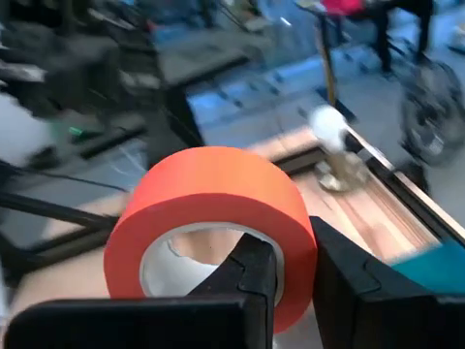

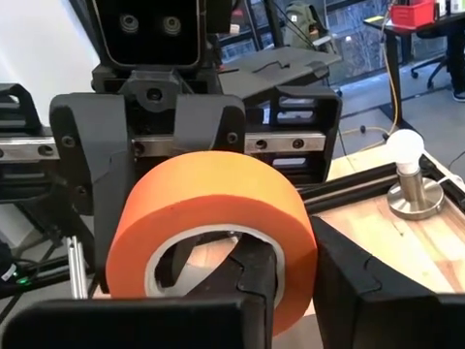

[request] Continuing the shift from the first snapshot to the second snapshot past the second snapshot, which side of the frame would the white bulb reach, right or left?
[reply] right
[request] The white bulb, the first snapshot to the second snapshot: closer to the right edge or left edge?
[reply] right edge
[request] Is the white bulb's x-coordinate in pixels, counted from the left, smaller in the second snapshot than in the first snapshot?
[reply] no
